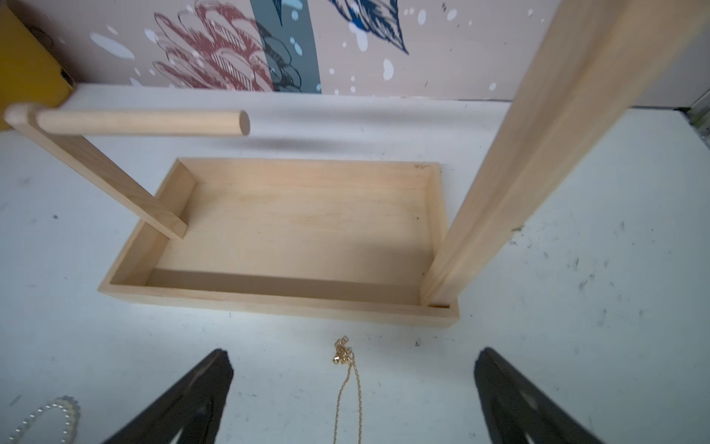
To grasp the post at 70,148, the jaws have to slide left.
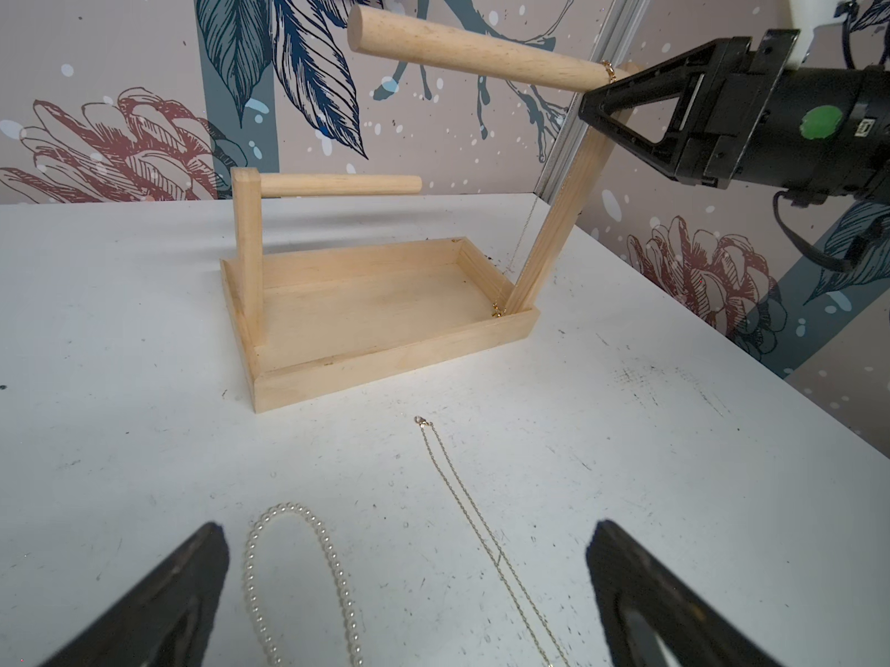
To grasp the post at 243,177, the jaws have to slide left.
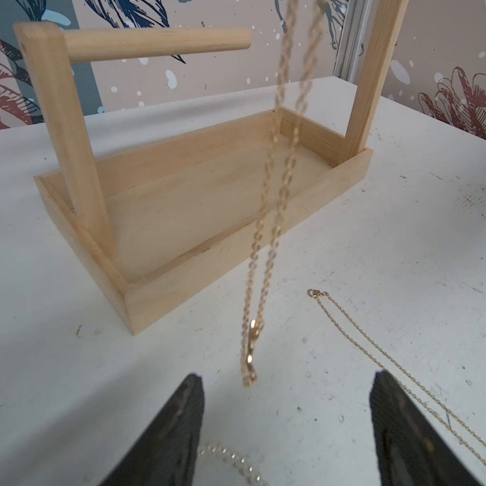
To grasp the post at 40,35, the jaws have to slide left.
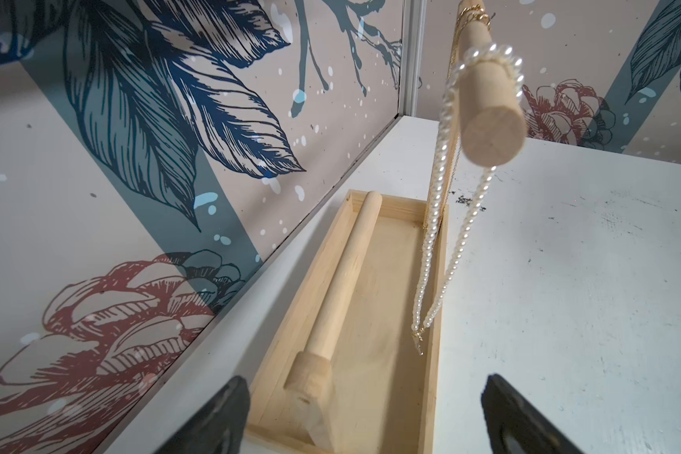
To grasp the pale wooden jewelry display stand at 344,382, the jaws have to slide left.
